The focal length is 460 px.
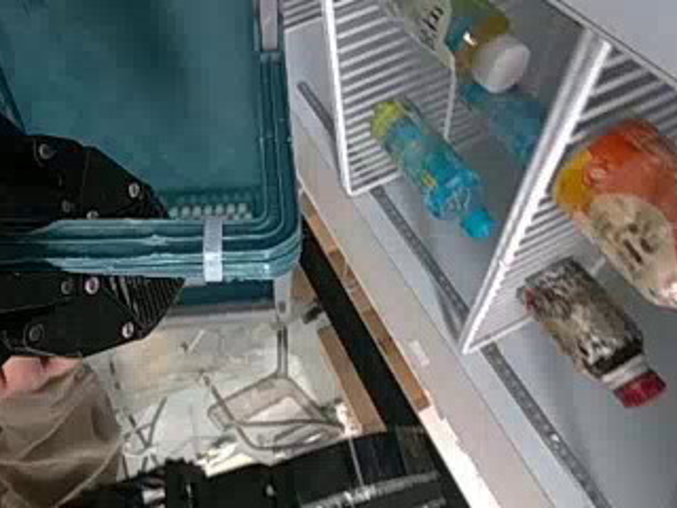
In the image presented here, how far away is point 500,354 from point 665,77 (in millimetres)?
490

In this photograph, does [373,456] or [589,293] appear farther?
[589,293]

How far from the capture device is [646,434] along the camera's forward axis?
513mm

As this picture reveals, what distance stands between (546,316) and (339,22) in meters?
0.36

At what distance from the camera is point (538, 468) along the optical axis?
50.4 cm

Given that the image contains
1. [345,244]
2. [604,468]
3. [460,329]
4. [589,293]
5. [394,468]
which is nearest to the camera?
[394,468]

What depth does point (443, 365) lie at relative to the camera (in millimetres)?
571

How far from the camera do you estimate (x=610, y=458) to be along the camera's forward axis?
0.50 metres

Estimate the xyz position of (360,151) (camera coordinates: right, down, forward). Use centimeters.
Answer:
(3.1, -14.7, 65.5)

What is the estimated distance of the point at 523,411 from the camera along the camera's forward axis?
1.749 feet

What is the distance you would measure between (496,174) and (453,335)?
286 mm

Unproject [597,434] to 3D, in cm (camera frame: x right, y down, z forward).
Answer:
(29.0, 20.3, 51.6)

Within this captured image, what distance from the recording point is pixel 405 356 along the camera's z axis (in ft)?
1.93

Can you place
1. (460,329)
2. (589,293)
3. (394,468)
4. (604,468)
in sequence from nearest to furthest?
(394,468) → (589,293) → (604,468) → (460,329)

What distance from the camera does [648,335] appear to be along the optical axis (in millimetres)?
572

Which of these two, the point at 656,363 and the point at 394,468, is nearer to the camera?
the point at 394,468

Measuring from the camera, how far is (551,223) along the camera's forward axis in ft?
1.18

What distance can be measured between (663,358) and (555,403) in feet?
0.49

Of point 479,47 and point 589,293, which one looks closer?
point 479,47

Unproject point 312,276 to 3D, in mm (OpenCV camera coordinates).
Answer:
(-39, 32, 668)

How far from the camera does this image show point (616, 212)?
0.25 metres

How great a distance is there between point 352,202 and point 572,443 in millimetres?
428

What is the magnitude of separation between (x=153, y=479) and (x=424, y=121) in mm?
469
